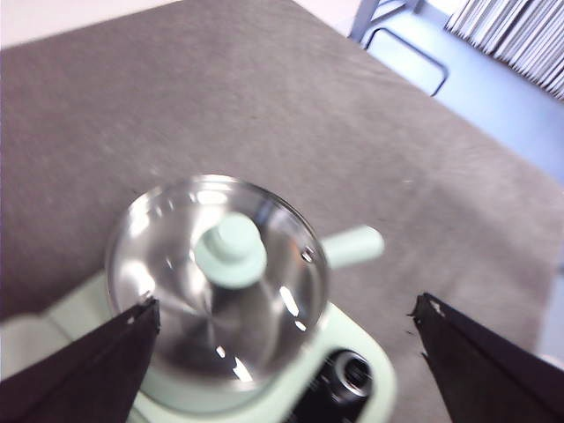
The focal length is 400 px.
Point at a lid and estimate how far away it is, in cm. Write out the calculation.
Pixel: (232, 251)
Opposite edges: (114, 230), (312, 329)
Apparent span = √((312 - 114)² + (329 - 230)²) = 221 px
Real span ≈ 15.3 cm
Distance = focal length · real span / apparent span = 400 · 15.3 / 221 = 27.7 cm
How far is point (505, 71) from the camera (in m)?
2.896
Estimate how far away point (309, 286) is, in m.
0.300
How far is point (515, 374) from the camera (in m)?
0.076
